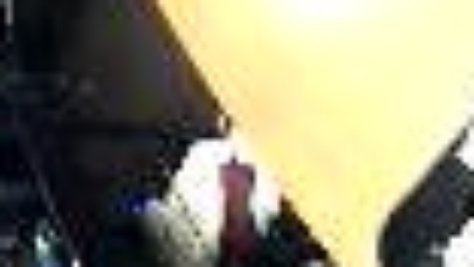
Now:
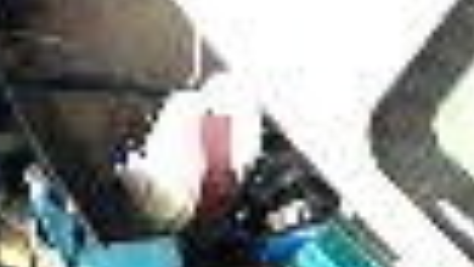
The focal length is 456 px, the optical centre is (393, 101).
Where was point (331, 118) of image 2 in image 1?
[337, 215]
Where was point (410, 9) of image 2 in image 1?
[433, 91]
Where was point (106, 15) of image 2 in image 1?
[133, 58]
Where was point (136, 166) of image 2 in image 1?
[155, 215]
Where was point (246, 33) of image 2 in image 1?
[260, 103]
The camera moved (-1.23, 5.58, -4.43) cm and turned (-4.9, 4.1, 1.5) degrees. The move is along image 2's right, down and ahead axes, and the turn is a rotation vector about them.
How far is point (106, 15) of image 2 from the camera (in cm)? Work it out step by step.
Same point in image 1: (133, 58)
Lens distortion: too large to triangulate
Depth ≈ 214.7 cm
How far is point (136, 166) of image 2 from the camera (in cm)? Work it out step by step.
Same point in image 1: (155, 215)
Lens distortion: too large to triangulate
Depth ≈ 126.0 cm
